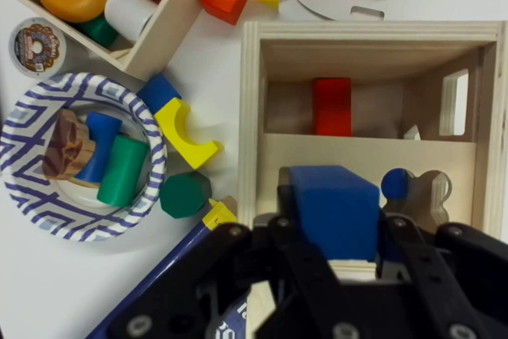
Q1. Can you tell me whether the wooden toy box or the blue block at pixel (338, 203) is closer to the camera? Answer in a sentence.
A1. Looking at the wooden toy box and the blue block at pixel (338, 203), the camera sits closer to the blue block.

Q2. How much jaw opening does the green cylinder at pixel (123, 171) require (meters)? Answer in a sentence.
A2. The physical width of the green cylinder at pixel (123, 171) comes out to 0.029 m.

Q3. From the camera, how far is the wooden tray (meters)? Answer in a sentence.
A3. The wooden tray is at a depth of 0.286 m.

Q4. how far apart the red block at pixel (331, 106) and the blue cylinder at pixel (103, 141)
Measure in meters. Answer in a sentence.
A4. Going straight from the red block at pixel (331, 106) to the blue cylinder at pixel (103, 141) covers 0.193 m.

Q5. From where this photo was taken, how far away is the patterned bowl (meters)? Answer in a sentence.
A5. The camera sees the patterned bowl at a depth of 0.311 m.

